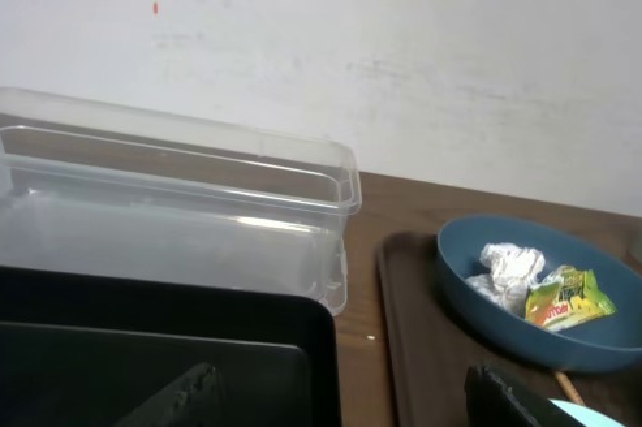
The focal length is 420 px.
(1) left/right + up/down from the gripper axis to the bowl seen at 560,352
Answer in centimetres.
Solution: In the gripper frame, pointing the fingers straight at the bowl seen at 560,352 calls for a shift of 15.9 centimetres right and 13.9 centimetres down.
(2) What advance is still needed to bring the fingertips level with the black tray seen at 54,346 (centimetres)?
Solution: About 14.3 centimetres.
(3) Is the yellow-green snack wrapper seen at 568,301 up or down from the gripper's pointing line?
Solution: In the gripper's own frame, pointing straight at the yellow-green snack wrapper seen at 568,301 requires the gripper to move down.
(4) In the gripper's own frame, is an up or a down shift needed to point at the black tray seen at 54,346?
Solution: In the end effector's frame, the vertical direction toward the black tray seen at 54,346 is down.
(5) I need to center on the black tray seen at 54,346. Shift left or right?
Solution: The answer is left.
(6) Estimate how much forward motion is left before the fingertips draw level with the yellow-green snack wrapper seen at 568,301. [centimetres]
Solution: Around 24.9 centimetres to go.
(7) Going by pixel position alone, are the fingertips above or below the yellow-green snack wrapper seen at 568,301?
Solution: In the photo, the fingertips are below the yellow-green snack wrapper seen at 568,301.
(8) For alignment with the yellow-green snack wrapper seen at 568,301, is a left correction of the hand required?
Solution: No
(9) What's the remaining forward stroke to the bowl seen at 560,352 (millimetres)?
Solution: 167 millimetres.
